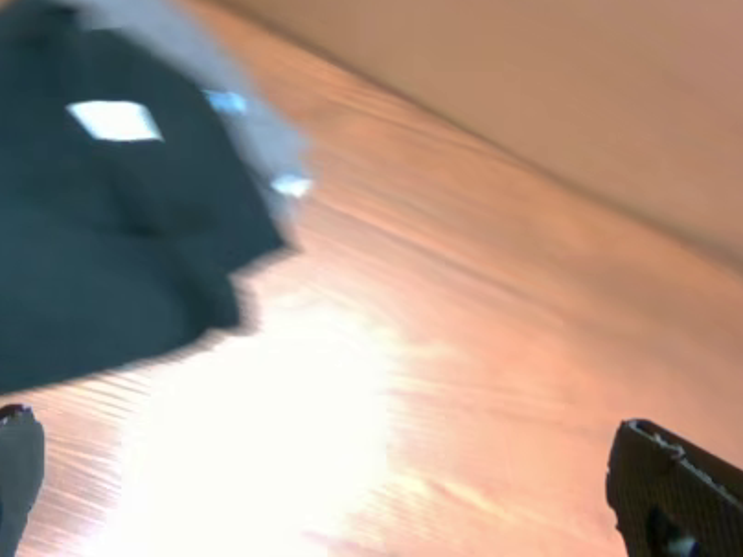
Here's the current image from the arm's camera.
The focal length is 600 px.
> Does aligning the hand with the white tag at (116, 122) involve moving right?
no
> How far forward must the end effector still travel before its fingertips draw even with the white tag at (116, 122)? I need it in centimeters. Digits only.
26.9
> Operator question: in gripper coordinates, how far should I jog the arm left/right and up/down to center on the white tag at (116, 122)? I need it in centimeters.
left by 12.4, down by 2.6
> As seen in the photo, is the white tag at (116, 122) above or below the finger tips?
above
